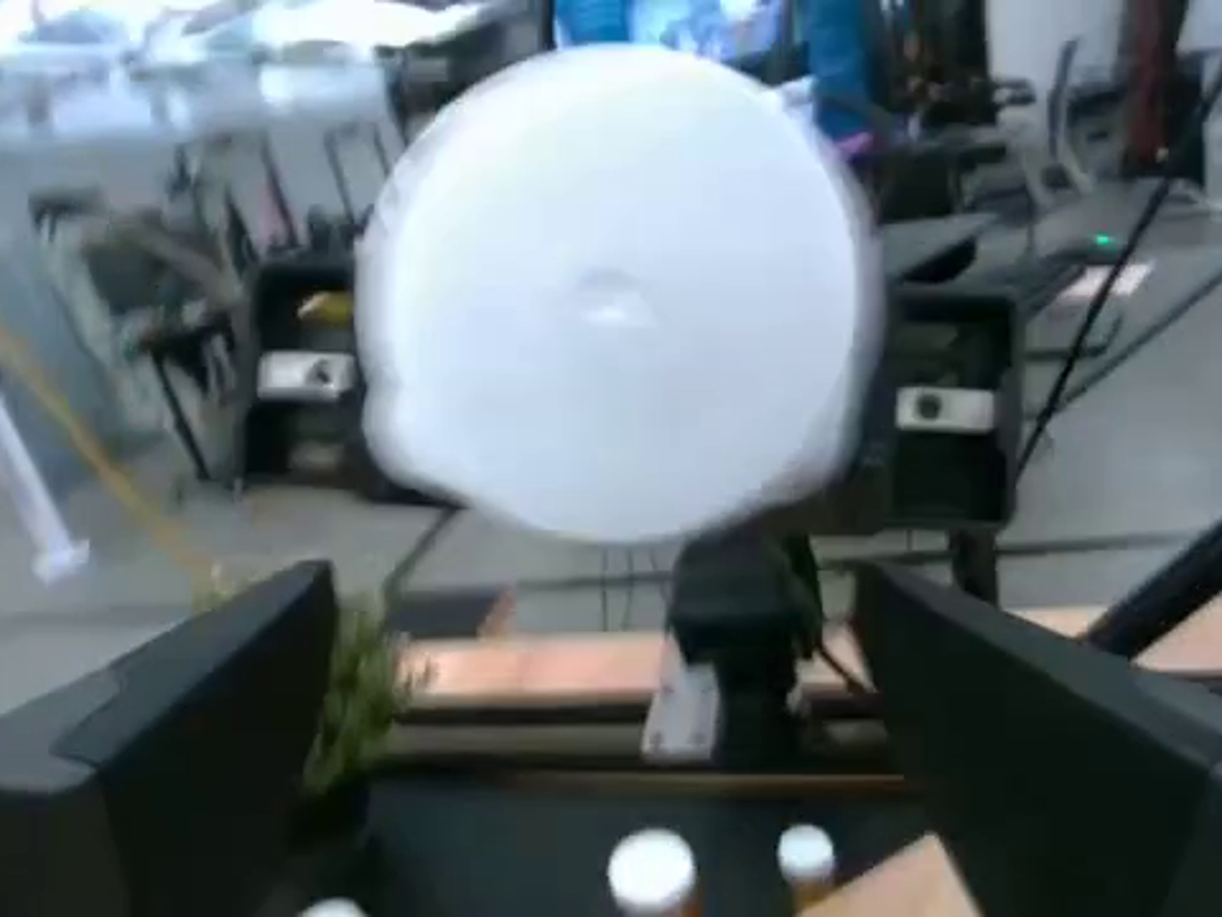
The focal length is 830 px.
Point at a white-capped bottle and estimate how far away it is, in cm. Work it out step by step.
Pixel: (650, 864)
Edge pixels: (609, 873), (696, 873)
Apparent size = 696 - 609 = 87 px
Real size ≈ 4.7 cm
Distance from the camera = focal length * real size / apparent size = 830 * 4.7 / 87 = 44.8 cm
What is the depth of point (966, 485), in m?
0.20
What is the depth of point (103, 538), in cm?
425.7
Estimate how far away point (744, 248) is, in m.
0.08
